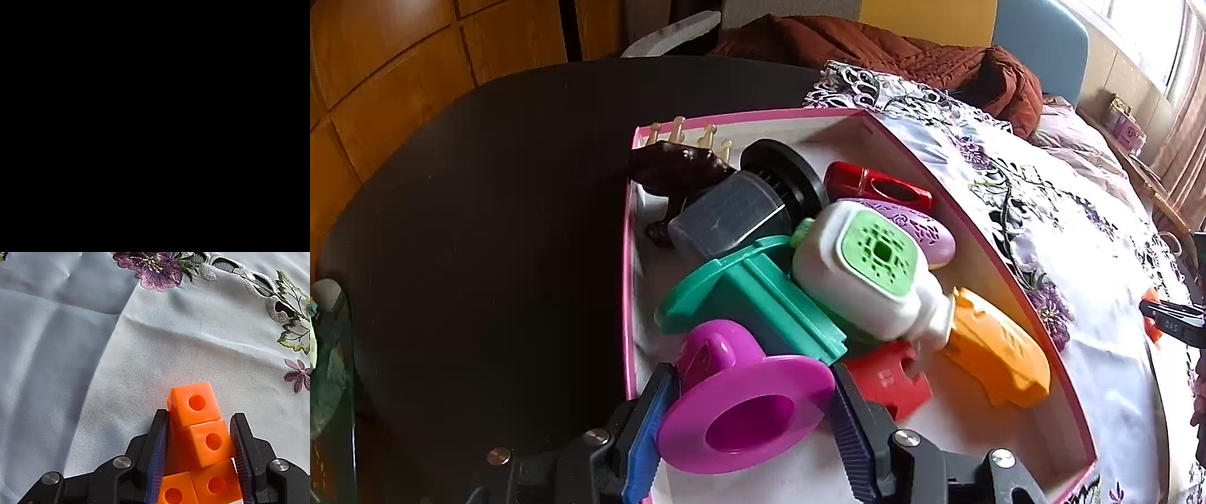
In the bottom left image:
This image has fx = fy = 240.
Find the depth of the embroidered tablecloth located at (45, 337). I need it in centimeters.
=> 13.0 cm
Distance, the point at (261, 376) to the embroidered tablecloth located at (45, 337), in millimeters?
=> 138 mm
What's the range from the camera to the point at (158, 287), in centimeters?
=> 15.9 cm
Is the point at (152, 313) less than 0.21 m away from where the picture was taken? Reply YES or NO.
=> YES
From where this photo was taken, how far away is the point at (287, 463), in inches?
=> 2.9 in
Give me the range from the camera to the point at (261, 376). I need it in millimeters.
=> 145 mm
